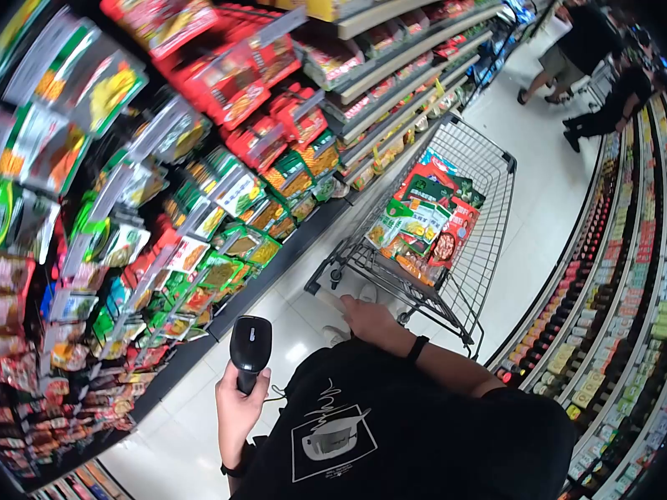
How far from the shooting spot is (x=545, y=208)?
152.4 cm

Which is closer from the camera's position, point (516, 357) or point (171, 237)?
point (171, 237)

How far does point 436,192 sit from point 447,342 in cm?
100.9

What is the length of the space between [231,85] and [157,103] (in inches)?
5.34

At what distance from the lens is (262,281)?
1.48 m

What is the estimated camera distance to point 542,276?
147.4 centimetres

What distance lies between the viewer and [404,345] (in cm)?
50.5

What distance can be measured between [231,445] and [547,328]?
1845 millimetres

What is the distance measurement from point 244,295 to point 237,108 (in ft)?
4.11

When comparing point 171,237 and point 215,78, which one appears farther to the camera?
point 171,237

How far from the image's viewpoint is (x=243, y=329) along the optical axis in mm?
373

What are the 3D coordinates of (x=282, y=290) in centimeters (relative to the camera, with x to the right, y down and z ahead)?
(-31.8, 25.5, 158.1)

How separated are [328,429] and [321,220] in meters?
1.29

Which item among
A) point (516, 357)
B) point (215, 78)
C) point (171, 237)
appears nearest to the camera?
point (215, 78)

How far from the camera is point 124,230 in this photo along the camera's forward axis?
391mm

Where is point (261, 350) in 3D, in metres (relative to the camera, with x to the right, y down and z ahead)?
(-0.108, 0.152, 0.355)

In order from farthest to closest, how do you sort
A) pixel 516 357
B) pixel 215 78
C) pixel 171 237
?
pixel 516 357 > pixel 171 237 > pixel 215 78

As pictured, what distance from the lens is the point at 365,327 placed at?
21.89 inches

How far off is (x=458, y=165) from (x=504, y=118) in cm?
127.6

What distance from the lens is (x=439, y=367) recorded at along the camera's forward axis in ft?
1.47

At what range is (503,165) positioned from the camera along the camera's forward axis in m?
0.88

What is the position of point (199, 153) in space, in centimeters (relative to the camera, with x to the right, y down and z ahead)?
(-44.9, -32.6, 73.6)
